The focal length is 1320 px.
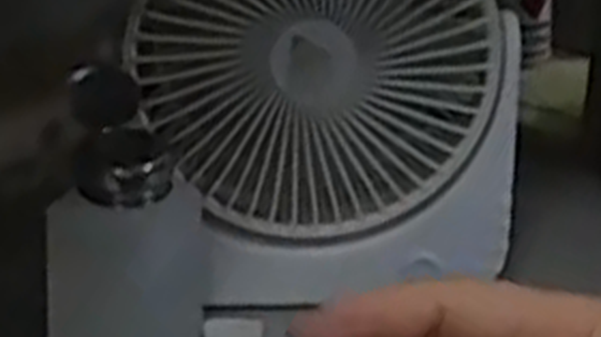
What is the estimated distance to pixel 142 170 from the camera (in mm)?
542

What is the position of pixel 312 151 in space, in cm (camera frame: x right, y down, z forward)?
(0.5, -0.8, 61.1)

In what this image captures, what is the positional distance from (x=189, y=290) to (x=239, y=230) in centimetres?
3.7

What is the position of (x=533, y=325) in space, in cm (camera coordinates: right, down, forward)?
(6.1, 4.1, 35.4)

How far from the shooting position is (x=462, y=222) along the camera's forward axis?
0.627 m

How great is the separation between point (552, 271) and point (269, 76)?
1.070ft

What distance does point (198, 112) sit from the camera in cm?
61.8

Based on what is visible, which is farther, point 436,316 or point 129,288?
point 129,288

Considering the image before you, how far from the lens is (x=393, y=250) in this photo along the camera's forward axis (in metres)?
0.625

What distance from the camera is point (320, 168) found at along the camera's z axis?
0.614 m

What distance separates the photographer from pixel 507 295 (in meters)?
0.358

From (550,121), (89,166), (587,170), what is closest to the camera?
(89,166)

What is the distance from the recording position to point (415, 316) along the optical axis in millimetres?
356

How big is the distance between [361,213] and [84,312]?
142 mm

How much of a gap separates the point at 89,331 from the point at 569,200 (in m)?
0.369

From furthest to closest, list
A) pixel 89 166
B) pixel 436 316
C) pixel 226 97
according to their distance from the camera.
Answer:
pixel 226 97 → pixel 89 166 → pixel 436 316

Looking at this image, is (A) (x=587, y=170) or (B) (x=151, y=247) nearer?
(B) (x=151, y=247)

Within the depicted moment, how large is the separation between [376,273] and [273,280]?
0.050 metres

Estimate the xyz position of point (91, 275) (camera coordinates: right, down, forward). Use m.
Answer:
(-0.088, 0.045, 0.555)

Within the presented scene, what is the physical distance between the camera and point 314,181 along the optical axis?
61.8cm

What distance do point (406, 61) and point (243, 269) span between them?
0.401 ft

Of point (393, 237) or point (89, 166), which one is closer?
point (89, 166)

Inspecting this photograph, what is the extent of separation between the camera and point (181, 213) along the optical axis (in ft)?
1.910
